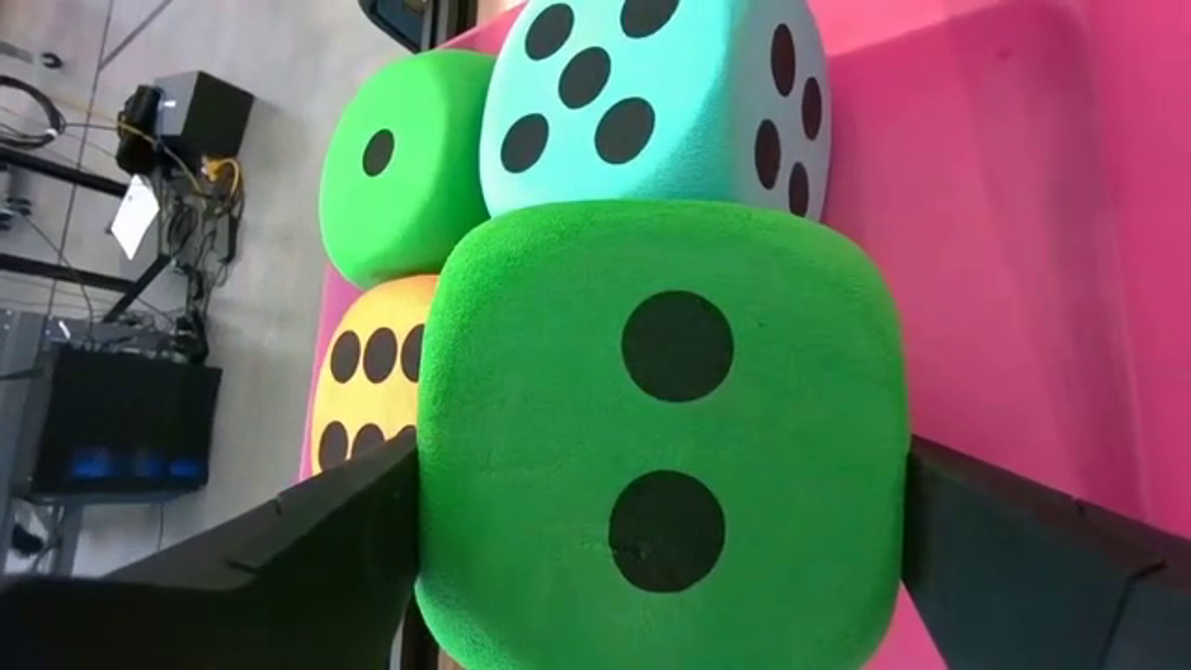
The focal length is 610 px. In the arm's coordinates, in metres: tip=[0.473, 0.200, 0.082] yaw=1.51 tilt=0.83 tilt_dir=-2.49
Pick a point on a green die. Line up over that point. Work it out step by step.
Green die: at (399, 194)
Going straight down, the gripper lands at: (656, 446)
Error right in the picture ≈ -0.098 m
Error up in the picture ≈ 0.085 m
Picture right, in the arm's axes = (cos(yaw), sin(yaw)) = (cos(1.51), sin(1.51)) = (0.061, 0.998)
Picture up, in the arm's axes = (-sin(yaw), cos(yaw)) = (-0.998, 0.061)
Move = error right × picture right + error up × picture up = -0.098 × (0.061, 0.998) + 0.085 × (-0.998, 0.061) = (-0.091, -0.093) m
Target = tip + move = (0.473, 0.200) + (-0.091, -0.093) = (0.382, 0.107) m
Distance to move = √((-0.091)² + (-0.093)²) = 0.130 m
Already lined up (within 0.02 m)? 0.130 ≥ 0.02, so no
